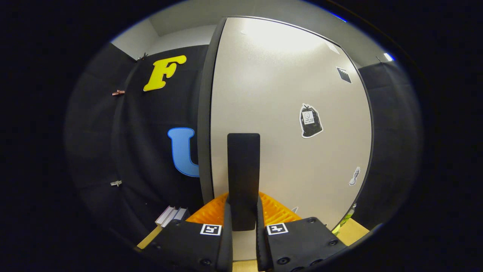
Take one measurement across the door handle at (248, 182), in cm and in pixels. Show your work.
Physical size ~ 2.9 cm
Endpoints: (228, 182), (259, 182)
Size in pixels = 259 - 228 = 31 px
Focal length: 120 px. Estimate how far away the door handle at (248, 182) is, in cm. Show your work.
Distance = focal length * physical size / size in pixels = 120 * 2.9 / 31 = 11.2 cm
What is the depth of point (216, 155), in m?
0.141
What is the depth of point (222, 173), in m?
0.143
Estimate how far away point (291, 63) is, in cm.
14.5
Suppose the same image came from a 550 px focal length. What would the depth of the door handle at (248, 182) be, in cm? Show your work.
Distance = focal length * physical size / size in pixels = 550 * 2.9 / 31 = 51.5 cm
